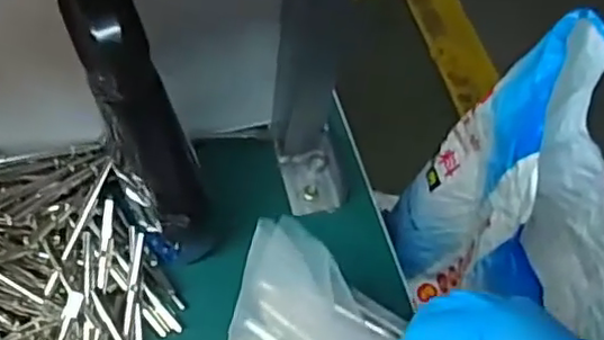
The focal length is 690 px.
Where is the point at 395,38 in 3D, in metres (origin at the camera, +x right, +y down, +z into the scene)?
(0.194, -0.278, 1.549)

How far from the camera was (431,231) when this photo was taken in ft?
3.04

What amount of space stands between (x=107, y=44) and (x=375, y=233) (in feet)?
0.93

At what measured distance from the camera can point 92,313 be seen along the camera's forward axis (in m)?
0.44

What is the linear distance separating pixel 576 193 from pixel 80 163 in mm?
465

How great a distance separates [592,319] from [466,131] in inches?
10.00

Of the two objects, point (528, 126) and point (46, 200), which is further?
point (528, 126)

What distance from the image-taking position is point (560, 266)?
2.572 ft

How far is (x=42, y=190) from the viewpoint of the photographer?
1.502 feet

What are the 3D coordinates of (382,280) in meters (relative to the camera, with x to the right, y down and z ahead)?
(0.055, 0.078, 0.482)

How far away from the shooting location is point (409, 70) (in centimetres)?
153.9

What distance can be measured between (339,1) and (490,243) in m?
0.99

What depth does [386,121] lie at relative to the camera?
154.2 centimetres

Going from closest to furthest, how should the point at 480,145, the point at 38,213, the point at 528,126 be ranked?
the point at 38,213
the point at 528,126
the point at 480,145

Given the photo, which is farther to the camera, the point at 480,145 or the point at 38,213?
the point at 480,145

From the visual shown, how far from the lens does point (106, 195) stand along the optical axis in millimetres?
461

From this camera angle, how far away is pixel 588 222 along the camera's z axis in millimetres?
675

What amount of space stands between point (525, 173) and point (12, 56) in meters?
0.44

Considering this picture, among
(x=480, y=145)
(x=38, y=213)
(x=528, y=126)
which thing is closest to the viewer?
(x=38, y=213)

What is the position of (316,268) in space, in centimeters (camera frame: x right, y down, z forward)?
(0.6, 4.7, 32.9)

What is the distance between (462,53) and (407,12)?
5.80 inches

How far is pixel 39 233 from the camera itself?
1.447ft

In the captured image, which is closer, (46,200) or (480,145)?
(46,200)
